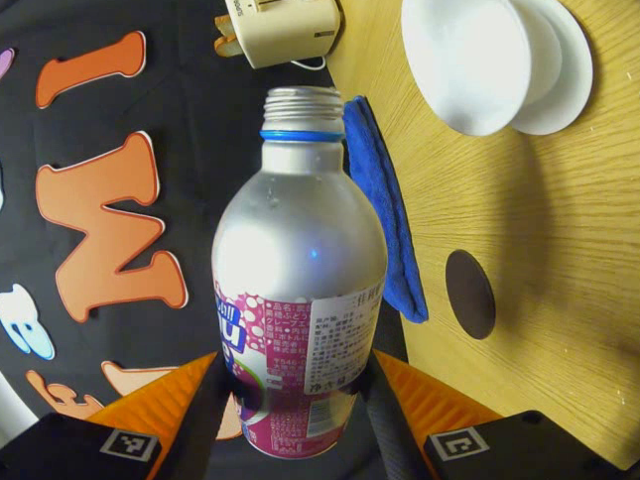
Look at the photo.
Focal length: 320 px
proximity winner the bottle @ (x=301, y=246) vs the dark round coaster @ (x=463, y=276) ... bottle
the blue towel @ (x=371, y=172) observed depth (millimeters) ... 407
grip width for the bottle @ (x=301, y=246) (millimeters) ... 56
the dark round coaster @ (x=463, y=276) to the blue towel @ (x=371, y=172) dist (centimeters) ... 21
